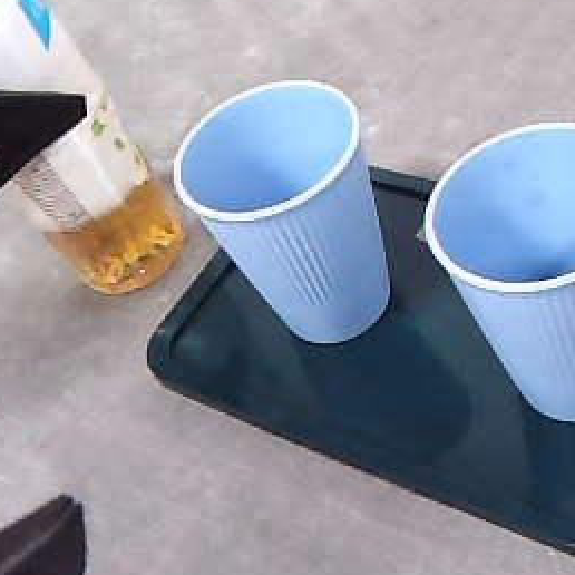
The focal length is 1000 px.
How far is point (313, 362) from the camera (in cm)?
48.3
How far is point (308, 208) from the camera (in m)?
0.41
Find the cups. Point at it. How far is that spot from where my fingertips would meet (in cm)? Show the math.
Where the fingertips would meet: pixel (404, 525), depth ≈ 12.3 cm
Cups: pixel (286, 210), depth ≈ 40.8 cm
Ahead = object depth - fingertip depth = 40.8 - 12.3 = 28.5 cm
Right of the fingertips ≈ -4.6 cm
Down from the fingertips ≈ -6.0 cm
Distance = sqrt(ahead^2 + right^2 + down^2) = sqrt(28.5^2 + (-4.6)^2 + (-6.0)^2) = 29.5 cm
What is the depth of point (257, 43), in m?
0.67
